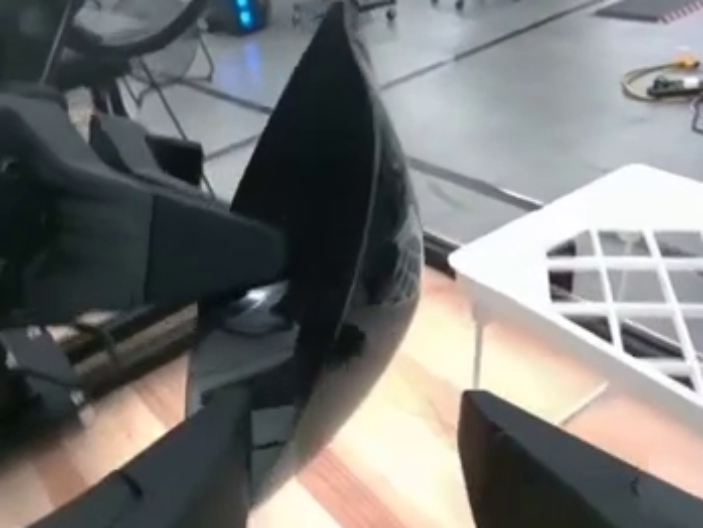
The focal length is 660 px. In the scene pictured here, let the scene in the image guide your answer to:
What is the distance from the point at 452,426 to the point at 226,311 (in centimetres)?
28.6

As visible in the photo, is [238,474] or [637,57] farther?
[637,57]

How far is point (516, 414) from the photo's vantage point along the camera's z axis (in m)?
0.10

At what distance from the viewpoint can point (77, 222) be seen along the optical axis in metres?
0.16

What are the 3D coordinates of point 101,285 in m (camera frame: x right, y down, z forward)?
(-0.063, 0.005, 0.161)

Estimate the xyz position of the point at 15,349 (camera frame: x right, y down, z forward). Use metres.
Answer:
(-0.251, 0.064, 0.471)

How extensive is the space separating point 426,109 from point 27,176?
9.306ft

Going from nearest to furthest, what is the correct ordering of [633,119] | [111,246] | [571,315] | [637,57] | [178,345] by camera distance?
1. [111,246]
2. [571,315]
3. [178,345]
4. [633,119]
5. [637,57]

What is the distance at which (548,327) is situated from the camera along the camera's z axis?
26.4cm

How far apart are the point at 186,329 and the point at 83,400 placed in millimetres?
95

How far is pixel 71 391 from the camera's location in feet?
1.48

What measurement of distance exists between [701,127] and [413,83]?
1.23 meters

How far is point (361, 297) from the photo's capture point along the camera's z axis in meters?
0.14

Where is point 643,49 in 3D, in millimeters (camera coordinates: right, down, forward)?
(1305, -959, 3147)

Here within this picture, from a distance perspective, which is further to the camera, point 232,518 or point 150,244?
point 150,244

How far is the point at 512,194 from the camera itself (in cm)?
220.3

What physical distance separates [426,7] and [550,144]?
2080 millimetres

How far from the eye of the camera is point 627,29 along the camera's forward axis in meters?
3.42

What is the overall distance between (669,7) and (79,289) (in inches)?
150.14

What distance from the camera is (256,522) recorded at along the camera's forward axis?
37.0cm

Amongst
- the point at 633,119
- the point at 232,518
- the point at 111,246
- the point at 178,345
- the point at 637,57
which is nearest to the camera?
the point at 232,518

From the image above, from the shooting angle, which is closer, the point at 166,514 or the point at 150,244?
the point at 166,514

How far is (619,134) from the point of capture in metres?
2.48
